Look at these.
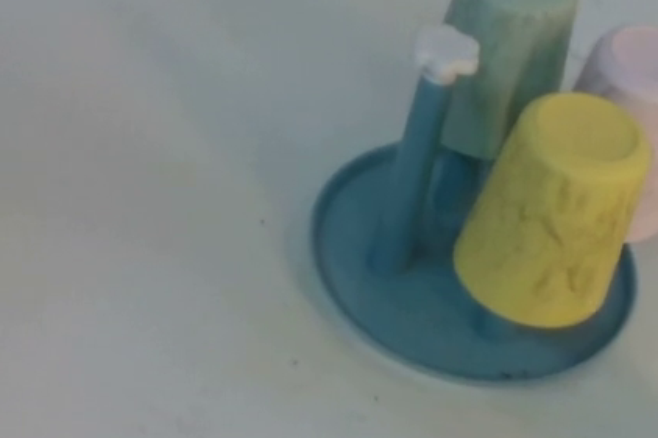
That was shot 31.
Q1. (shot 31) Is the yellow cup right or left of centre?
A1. Right

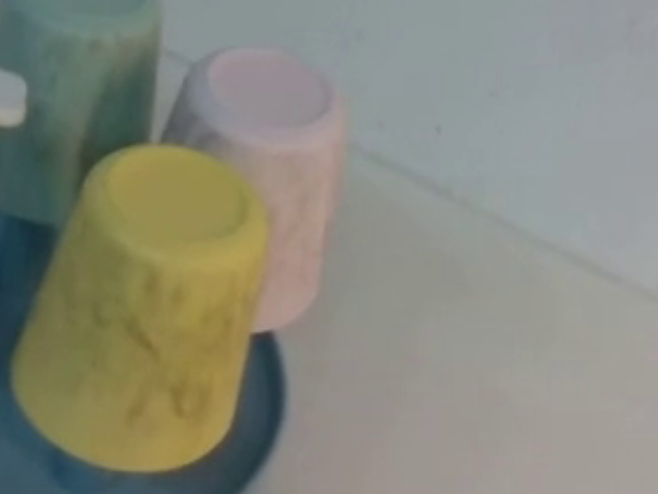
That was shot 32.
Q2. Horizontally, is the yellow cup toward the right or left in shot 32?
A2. Left

